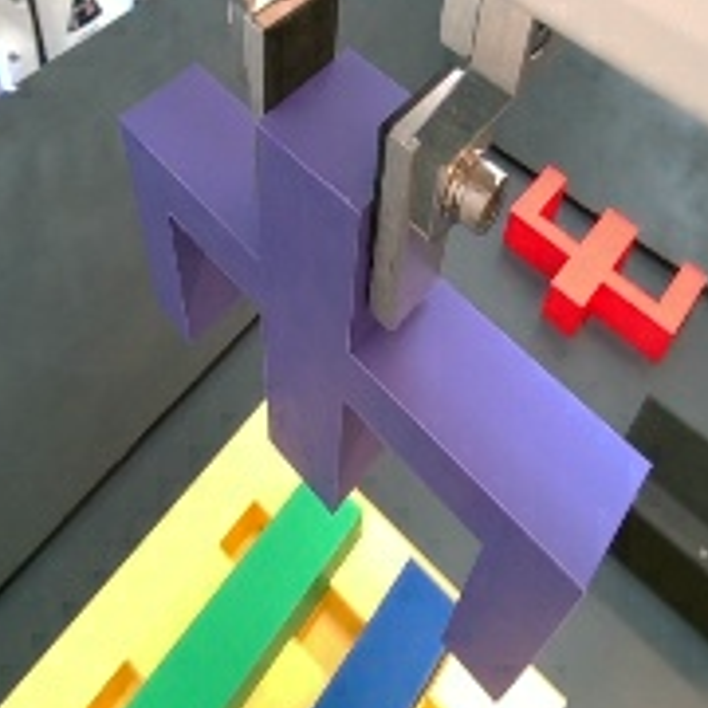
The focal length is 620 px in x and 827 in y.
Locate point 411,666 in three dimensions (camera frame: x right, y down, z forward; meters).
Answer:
(0.029, 0.122, 0.322)

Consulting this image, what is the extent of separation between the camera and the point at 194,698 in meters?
0.305

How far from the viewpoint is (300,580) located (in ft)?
1.113

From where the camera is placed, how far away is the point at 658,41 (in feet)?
0.217

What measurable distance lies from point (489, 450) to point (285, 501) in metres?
0.266

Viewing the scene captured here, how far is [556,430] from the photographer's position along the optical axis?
0.474 feet

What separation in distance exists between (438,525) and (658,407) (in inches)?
6.87

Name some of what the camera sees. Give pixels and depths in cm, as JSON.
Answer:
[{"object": "board", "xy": [151, 619], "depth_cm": 34.9}]

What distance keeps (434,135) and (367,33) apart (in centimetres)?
53.2

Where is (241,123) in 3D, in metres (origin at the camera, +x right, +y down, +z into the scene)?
(-0.034, -0.053, 0.186)

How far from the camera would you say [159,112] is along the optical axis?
186 mm

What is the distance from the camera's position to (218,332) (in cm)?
49.9

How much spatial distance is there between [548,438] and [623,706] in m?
0.324

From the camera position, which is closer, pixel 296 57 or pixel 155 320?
pixel 296 57

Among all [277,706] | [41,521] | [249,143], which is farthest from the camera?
[41,521]

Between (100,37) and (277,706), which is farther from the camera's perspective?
(100,37)

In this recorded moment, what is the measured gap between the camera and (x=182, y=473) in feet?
1.490

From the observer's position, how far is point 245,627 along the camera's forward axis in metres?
0.324
